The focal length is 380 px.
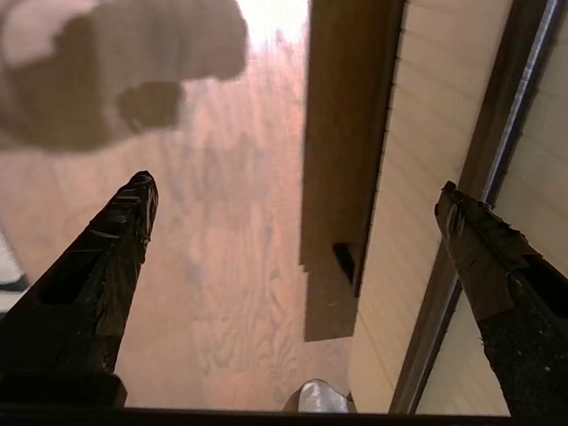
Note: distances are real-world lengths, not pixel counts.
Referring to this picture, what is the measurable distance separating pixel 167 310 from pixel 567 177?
21.62 inches

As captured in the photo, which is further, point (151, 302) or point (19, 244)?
point (151, 302)

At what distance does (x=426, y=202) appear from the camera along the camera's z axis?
0.289 metres

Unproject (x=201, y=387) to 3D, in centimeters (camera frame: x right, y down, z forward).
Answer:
(-15.8, 33.1, 71.0)

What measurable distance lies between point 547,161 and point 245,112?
32.6 cm

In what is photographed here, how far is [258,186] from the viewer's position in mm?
498

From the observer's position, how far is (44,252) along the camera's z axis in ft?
1.612

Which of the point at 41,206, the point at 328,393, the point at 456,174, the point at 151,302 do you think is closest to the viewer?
the point at 456,174

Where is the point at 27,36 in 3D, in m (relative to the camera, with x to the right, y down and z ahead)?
(-0.252, -0.173, 0.358)

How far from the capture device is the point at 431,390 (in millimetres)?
292

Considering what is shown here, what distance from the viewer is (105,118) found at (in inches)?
16.31

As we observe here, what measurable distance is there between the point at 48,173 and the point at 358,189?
0.392m

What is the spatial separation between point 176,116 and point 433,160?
0.936 ft

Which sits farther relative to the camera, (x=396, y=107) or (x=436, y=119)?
(x=396, y=107)

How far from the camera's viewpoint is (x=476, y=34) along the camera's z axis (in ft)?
0.709

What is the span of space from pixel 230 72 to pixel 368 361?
368 millimetres

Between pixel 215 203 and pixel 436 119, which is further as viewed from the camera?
pixel 215 203

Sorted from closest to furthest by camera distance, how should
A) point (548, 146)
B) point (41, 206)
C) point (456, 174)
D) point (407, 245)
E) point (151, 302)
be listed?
point (548, 146) < point (456, 174) < point (407, 245) < point (41, 206) < point (151, 302)

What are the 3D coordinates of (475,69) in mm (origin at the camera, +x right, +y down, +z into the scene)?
(107, -81, 219)

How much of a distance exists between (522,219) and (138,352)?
61.5 cm

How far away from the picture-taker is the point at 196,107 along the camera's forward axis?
0.427m

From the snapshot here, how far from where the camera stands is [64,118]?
0.406 m

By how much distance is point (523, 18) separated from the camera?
164 millimetres
